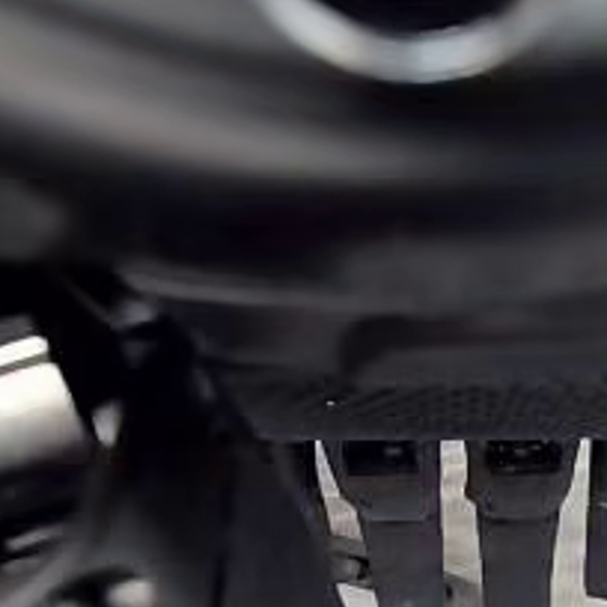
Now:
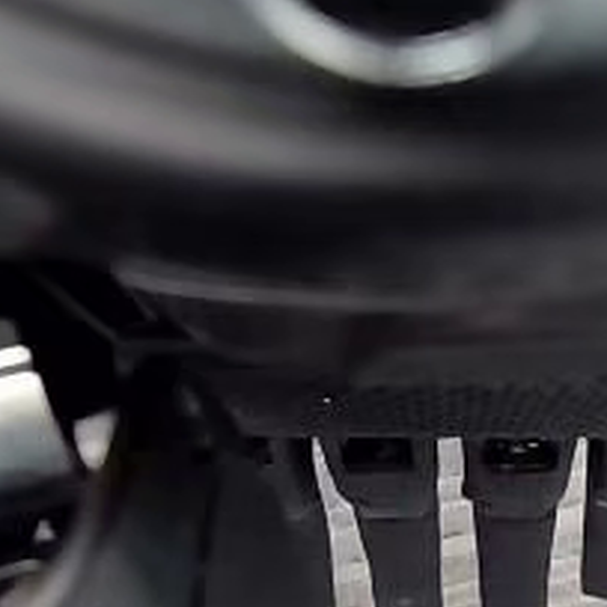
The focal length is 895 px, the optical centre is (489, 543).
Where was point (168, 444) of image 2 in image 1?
on the gripper
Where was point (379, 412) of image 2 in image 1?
on the gripper
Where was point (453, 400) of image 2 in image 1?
on the gripper
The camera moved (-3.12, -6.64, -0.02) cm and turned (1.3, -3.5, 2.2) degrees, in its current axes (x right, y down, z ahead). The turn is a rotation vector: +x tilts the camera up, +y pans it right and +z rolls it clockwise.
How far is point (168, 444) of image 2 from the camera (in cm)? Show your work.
Same point in image 1: it moves with the camera, so can't triangulate
Depth by eye ≈ 6.1 cm
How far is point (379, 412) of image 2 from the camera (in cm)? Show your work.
Same point in image 1: it moves with the camera, so can't triangulate
Depth by eye ≈ 8.8 cm
